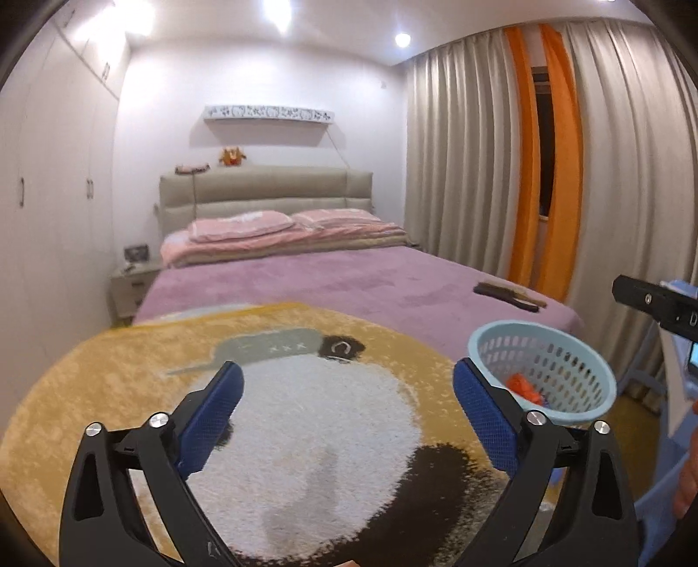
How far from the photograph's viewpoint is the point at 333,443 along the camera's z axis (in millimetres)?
185

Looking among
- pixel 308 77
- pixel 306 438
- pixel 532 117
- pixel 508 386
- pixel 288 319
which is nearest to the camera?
pixel 306 438

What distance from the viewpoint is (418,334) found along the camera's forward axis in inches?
28.96

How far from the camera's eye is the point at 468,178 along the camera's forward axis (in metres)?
1.94

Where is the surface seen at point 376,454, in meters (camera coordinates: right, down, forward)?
(0.020, 0.125, 0.176)

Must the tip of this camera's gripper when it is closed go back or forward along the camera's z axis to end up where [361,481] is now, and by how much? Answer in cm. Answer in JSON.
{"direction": "forward", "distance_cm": 2.3}

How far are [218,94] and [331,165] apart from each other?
1287 mm

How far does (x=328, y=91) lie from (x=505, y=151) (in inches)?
67.23

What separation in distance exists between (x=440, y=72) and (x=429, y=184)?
3.974 feet

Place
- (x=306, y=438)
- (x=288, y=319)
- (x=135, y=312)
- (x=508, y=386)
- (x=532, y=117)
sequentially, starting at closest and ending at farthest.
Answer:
(x=306, y=438)
(x=288, y=319)
(x=508, y=386)
(x=532, y=117)
(x=135, y=312)

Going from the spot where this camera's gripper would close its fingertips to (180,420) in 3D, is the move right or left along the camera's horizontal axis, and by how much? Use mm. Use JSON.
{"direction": "left", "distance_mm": 53}

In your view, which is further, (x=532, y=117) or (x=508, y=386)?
(x=532, y=117)

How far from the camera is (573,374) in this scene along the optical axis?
1.139ft

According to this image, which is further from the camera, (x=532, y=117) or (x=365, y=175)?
(x=365, y=175)

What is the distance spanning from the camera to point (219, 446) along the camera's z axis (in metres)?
0.17

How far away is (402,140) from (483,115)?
113.0cm

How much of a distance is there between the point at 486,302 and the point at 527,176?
1.25 meters

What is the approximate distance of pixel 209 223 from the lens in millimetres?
1517

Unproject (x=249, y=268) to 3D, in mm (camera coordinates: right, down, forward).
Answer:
(-514, -112, 1316)

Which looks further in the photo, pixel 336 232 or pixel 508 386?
pixel 336 232

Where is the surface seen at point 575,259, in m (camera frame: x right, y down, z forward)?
(1.488, -0.200, 1.296)

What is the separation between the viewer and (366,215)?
201.6 centimetres

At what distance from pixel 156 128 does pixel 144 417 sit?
243.4cm

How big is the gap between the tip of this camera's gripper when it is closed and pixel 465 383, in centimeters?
5.8

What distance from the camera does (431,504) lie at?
0.430 ft

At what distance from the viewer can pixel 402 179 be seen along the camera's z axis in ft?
9.04

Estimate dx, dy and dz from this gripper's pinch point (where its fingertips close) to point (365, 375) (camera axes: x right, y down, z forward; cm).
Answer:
(1.7, 5.4, 13.5)
